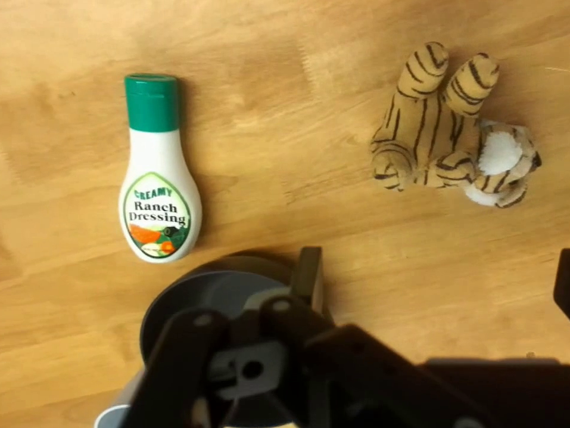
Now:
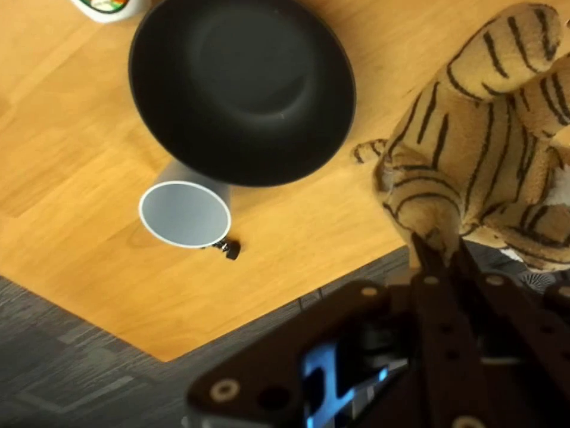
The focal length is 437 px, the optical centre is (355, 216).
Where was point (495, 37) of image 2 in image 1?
moved
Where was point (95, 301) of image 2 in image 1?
out of view
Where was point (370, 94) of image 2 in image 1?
hidden
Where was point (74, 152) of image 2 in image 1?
[57, 325]
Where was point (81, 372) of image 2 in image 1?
out of view
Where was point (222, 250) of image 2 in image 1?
out of view
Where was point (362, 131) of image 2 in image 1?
hidden
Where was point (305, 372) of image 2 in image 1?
on the gripper
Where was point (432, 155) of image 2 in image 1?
moved
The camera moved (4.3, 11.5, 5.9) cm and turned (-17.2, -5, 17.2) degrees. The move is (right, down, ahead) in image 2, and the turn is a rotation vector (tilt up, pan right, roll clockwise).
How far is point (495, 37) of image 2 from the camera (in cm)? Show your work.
In image 1: it moved, so can't triangulate
Estimated depth ~ 15.1 cm
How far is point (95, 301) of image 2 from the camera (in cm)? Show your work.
In image 1: out of view, so can't triangulate
Estimated depth ~ 59.1 cm
